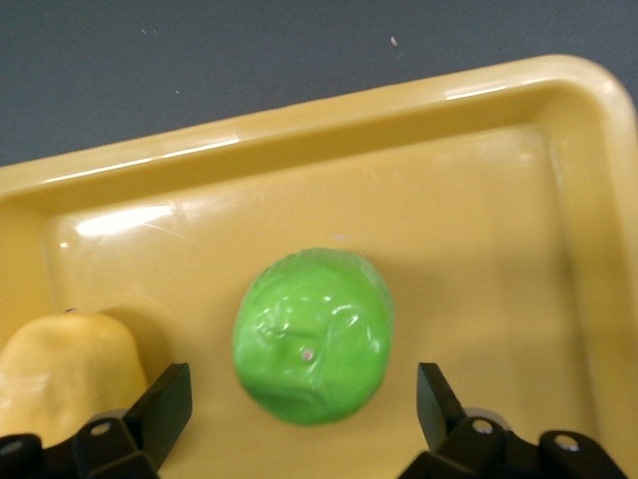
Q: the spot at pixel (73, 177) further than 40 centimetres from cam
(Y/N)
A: N
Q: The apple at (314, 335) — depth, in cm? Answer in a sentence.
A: The camera is separated from the apple at (314, 335) by 14.5 centimetres.
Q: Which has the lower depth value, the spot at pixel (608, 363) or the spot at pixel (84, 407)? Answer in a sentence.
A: Between the spot at pixel (608, 363) and the spot at pixel (84, 407), the lens is nearest to the spot at pixel (84, 407).
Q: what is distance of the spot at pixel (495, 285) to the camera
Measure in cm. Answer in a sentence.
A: From the viewpoint of this photo, the spot at pixel (495, 285) is 20.6 centimetres away.
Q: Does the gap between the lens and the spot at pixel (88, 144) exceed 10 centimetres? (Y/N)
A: Y
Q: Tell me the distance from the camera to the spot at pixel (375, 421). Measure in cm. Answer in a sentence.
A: Measured from the camera, the spot at pixel (375, 421) is 21.2 centimetres away.
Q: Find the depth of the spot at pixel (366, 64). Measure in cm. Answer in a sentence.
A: The range from the camera to the spot at pixel (366, 64) is 20.8 centimetres.
